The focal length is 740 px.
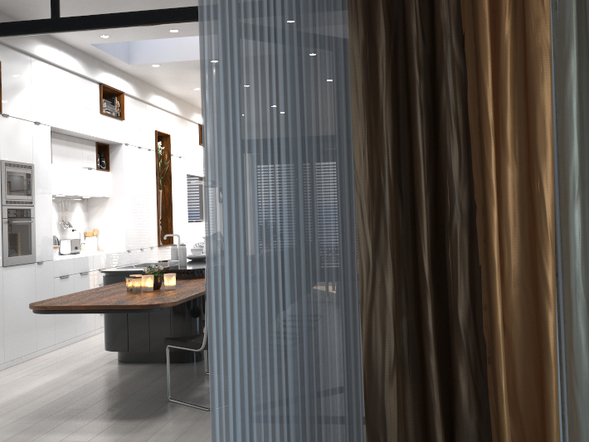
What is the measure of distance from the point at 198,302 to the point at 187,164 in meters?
6.10

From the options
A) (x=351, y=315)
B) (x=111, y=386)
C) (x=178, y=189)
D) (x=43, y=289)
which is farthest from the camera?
(x=178, y=189)

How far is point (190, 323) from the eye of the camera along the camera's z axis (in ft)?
22.1

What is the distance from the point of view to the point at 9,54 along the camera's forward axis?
23.2 ft

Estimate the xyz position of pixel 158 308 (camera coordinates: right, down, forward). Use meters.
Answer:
(-0.91, 0.58, 4.89)

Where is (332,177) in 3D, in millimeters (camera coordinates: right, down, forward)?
(126, -147, 2451)

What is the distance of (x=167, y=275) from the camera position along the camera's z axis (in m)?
5.72

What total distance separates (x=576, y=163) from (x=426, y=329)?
2.29ft

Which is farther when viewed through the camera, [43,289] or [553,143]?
[43,289]

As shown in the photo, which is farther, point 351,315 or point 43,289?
point 43,289

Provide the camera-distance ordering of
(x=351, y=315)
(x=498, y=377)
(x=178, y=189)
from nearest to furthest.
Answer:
(x=498, y=377)
(x=351, y=315)
(x=178, y=189)

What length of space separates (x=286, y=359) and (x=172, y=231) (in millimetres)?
9321

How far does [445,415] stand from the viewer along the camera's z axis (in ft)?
7.76

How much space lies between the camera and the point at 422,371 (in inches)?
91.0

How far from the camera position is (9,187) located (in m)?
7.02

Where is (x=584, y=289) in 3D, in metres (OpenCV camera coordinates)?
(0.90, 0.21, 2.29)

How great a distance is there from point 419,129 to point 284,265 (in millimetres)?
648

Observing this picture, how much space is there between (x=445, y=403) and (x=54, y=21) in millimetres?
2056

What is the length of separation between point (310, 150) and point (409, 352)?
0.74 meters

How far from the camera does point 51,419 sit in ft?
16.6

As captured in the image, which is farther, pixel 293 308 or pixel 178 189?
pixel 178 189

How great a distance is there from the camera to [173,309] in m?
6.75

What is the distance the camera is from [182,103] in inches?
480
